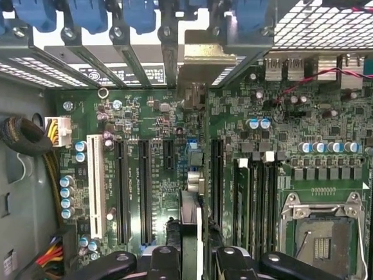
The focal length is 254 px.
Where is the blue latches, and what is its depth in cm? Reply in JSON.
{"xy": [87, 10], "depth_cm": 9.1}
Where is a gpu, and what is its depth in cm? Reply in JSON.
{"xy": [191, 244], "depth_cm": 13.6}
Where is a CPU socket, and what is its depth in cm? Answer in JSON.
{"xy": [320, 231], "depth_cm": 22.3}
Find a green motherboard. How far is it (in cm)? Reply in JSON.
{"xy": [280, 129], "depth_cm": 21.7}
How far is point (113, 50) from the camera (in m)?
0.12
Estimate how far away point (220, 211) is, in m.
0.22
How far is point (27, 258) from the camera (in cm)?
18.2
